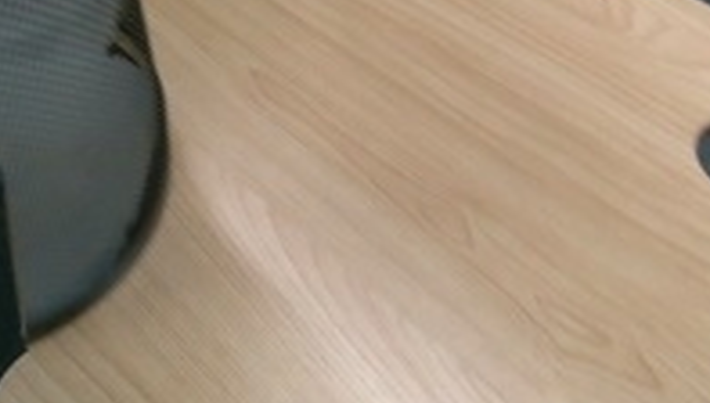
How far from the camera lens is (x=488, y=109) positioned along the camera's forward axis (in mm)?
417

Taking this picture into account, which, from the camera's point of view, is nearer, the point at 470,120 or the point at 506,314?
the point at 506,314

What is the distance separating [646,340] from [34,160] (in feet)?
0.88

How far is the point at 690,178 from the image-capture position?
396 mm

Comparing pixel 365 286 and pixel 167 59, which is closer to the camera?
pixel 365 286

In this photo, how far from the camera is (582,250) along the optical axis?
37.4cm

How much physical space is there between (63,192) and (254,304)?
0.10 metres

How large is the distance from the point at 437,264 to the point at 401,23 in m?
0.16

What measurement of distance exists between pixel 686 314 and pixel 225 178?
0.736 feet

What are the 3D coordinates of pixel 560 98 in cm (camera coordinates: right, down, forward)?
(10.9, -5.5, 42.1)

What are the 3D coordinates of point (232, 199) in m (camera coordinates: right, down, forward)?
(-0.061, -0.001, 0.388)

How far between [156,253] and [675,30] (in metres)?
0.31

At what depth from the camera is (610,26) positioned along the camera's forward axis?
45.0 centimetres

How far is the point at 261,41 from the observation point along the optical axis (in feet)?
1.45

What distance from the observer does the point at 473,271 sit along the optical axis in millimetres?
368

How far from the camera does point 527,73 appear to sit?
0.43 meters

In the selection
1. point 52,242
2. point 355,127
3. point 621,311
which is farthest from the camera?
point 355,127

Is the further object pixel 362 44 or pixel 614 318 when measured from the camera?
pixel 362 44

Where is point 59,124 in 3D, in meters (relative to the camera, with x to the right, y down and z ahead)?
(-0.113, -0.029, 0.291)

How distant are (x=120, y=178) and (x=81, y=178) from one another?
0.03 m

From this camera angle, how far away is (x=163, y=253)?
0.37 meters

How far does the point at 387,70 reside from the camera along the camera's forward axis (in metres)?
0.43

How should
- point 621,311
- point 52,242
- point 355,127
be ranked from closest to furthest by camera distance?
point 52,242 < point 621,311 < point 355,127
